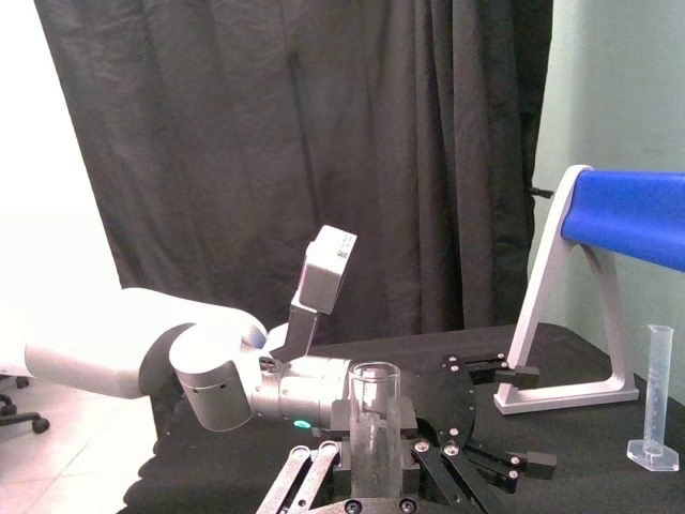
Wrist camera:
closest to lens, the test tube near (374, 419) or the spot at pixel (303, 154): the test tube near (374, 419)
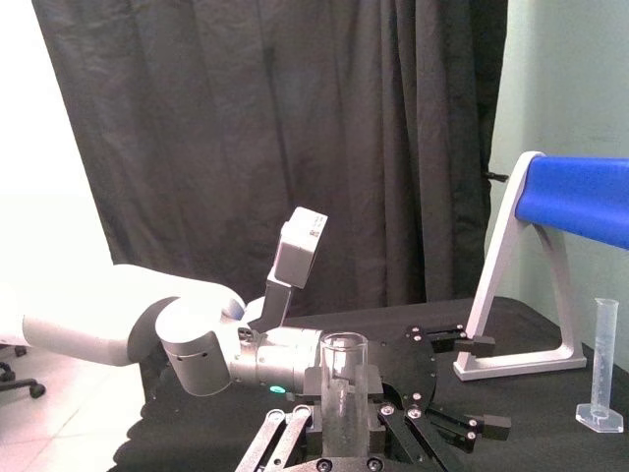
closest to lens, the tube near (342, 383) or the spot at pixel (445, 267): the tube near (342, 383)
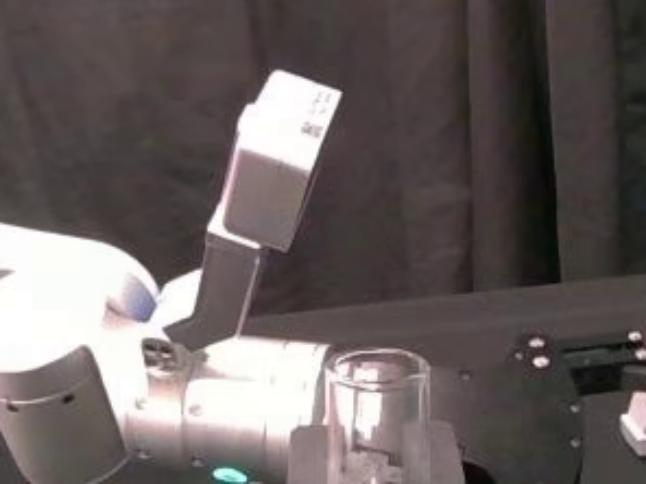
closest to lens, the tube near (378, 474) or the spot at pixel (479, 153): the tube near (378, 474)
